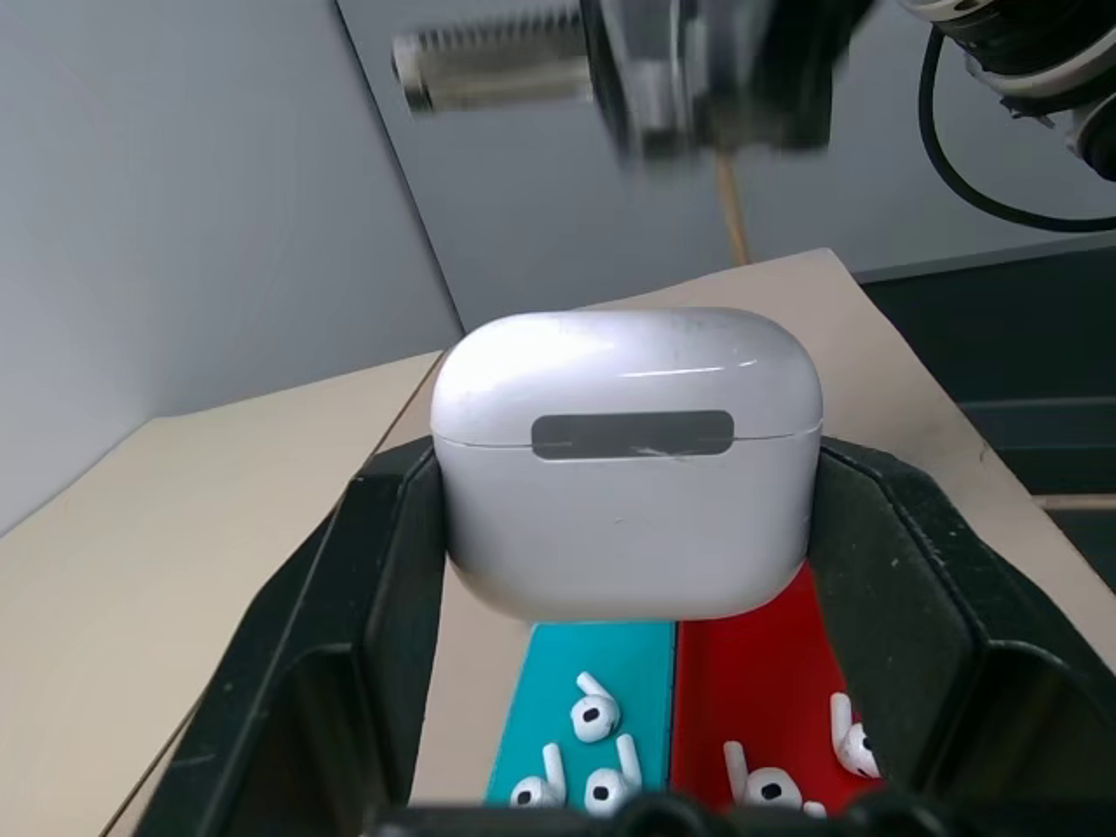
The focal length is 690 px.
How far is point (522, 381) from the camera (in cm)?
8.3
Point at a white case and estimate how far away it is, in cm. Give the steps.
Pixel: (630, 452)
Edge pixels: (442, 466), (815, 462)
Apparent span = sqrt((815 - 442)**2 + (466 - 462)**2) = 373 px
Physical span ~ 4.7 cm
Depth = focal length * physical span / apparent span = 690 * 4.7 / 373 = 8.7 cm
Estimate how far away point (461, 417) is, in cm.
8.5
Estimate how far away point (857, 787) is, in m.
0.194
